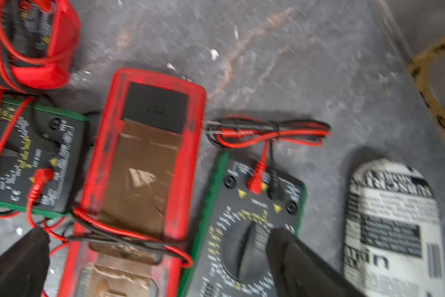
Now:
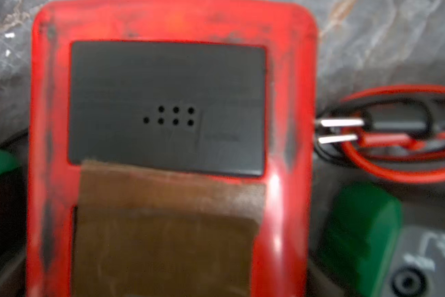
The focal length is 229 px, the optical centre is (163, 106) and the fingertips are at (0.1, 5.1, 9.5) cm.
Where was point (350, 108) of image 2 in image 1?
[218, 119]
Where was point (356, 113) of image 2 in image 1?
[218, 120]
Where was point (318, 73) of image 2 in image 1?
[208, 107]
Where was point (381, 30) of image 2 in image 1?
[235, 96]
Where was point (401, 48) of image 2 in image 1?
[242, 104]
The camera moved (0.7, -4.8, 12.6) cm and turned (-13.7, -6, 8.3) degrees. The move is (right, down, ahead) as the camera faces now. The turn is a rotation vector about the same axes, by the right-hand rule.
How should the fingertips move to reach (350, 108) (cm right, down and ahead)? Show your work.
Match in image 1: (218, 119)
Lens distortion: small
Corrected for the turn = (218, 119) rotated by (13.7, 6, -8.3) degrees = (243, 53)
Disparity in x = 243 - 350 = -107 px
Pixels from centre = 243 - 163 = 80 px
Depth = (focal length * move right - pixels from centre * move ahead) / disparity = (229 * 0.7 - 80 * 12.6) / (-107) = (160.3 - 1008) / (-107) = -847.7 / (-107) = 7.9 cm
Right of the camera = (x - centre x) * depth / focal length = (350 - 163) * 7.9 / 229 = 6.5 cm
Down from the camera = (y - centre y) * depth / focal length = (108 - 106) * 7.9 / 229 = 0.1 cm
Offset = (right, down, depth) - fingertips = (6.5, 0.1, 7.9) - (0.1, 5.1, 9.5) = (6.4, -5.0, -1.6) cm
Between the fingers? no
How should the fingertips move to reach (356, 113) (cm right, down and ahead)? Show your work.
Match in image 1: (218, 120)
Lens distortion: small
Corrected for the turn = (218, 120) rotated by (13.7, 6, -8.3) degrees = (243, 54)
Disparity in x = 243 - 356 = -113 px
Pixels from centre = 243 - 163 = 80 px
Depth = (focal length * move right - pixels from centre * move ahead) / disparity = (229 * 0.7 - 80 * 12.6) / (-113) = (160.3 - 1008) / (-113) = -847.7 / (-113) = 7.5 cm
Right of the camera = (x - centre x) * depth / focal length = (356 - 163) * 7.5 / 229 = 6.3 cm
Down from the camera = (y - centre y) * depth / focal length = (113 - 106) * 7.5 / 229 = 0.2 cm
Offset = (right, down, depth) - fingertips = (6.3, 0.2, 7.5) - (0.1, 5.1, 9.5) = (6.2, -4.9, -2.0) cm
Between the fingers? no
